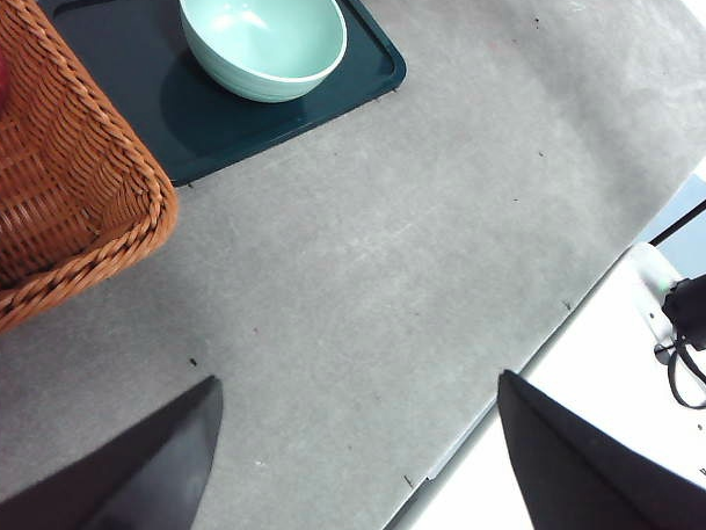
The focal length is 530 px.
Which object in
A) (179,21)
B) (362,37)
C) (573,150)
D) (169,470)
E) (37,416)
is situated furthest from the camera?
(573,150)

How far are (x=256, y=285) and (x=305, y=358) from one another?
2.33 inches

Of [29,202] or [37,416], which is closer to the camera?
[37,416]

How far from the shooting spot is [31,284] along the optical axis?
25.0 cm

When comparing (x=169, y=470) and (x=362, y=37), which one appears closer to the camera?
(x=169, y=470)

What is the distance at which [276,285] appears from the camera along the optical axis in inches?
14.31

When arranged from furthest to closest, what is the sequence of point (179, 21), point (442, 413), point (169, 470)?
point (179, 21), point (442, 413), point (169, 470)

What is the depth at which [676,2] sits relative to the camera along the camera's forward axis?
79.9cm

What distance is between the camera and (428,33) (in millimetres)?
530

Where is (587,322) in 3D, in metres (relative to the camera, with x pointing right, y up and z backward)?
(0.207, -0.051, -0.465)

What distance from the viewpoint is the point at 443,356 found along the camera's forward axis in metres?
0.40

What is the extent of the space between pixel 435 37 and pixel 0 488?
505 millimetres

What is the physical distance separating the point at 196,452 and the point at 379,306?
0.29 meters

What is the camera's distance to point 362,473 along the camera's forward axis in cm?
33.9

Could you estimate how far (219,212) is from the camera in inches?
14.45

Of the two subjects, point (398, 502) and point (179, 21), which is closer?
point (398, 502)

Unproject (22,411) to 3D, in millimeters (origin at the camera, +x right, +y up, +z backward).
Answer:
(-173, -77, -281)

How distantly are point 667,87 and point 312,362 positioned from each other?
62.6 centimetres

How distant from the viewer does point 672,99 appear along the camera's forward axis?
68.1 cm

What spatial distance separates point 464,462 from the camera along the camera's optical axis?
0.37m

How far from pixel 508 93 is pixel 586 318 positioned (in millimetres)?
244

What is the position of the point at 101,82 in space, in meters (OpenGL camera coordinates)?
(-0.172, 0.125, -0.364)

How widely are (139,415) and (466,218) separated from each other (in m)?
0.30
